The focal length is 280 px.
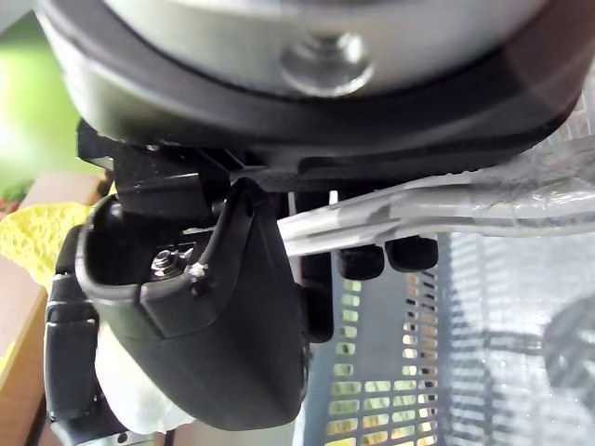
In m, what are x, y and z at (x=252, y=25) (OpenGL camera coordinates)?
(-0.007, 0.029, -0.040)

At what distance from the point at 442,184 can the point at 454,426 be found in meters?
0.293

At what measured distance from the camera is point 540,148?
82 mm

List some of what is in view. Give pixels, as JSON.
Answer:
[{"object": "clear handle", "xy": [437, 219]}]

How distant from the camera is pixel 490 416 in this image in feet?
0.839

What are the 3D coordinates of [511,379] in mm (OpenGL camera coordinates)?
(190, -138, -253)

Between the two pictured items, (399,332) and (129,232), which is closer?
(129,232)

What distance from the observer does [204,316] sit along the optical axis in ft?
0.163

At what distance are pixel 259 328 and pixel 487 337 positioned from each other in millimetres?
300

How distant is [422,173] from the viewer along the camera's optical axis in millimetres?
79

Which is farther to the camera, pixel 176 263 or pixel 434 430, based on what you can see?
pixel 434 430

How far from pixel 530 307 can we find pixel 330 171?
0.289 m

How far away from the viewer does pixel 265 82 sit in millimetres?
46

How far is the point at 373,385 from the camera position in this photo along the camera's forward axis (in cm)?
23.2

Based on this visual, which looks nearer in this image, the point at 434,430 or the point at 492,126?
the point at 492,126

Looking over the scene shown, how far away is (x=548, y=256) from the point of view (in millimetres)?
257

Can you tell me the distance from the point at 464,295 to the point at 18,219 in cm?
37.6

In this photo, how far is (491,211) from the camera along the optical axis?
0.085 metres
